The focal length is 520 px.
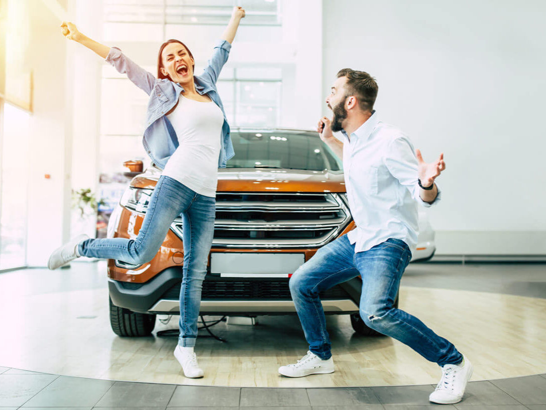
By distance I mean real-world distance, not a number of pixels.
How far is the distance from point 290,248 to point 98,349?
1.26 m

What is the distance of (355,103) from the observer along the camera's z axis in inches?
87.6

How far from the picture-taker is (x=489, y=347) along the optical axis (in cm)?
303

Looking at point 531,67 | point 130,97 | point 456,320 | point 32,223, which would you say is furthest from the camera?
point 130,97

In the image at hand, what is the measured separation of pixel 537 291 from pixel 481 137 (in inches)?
180

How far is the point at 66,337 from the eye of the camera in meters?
3.21

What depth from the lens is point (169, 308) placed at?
2.54 m

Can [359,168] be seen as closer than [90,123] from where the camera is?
Yes

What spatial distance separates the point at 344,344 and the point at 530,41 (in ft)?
28.5

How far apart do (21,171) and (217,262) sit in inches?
252

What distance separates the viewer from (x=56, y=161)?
763 cm

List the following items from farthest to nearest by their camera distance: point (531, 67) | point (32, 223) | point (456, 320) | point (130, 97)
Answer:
point (130, 97), point (531, 67), point (32, 223), point (456, 320)

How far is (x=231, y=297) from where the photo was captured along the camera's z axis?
2.55 metres

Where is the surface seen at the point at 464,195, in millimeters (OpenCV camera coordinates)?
(3452, -180, 9371)

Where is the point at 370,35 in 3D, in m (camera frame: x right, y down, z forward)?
(1.82, -3.17, 9.66)

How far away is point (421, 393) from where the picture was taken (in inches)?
85.7

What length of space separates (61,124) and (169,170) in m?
6.10

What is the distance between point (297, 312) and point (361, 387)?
0.43 metres

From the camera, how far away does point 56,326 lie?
353cm

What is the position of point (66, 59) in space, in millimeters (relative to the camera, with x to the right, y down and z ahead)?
(-3129, -2214, 7803)

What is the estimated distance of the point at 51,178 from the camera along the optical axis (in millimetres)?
7621

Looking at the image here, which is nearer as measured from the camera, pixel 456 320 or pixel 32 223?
pixel 456 320

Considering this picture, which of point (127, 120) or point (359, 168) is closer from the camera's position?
point (359, 168)
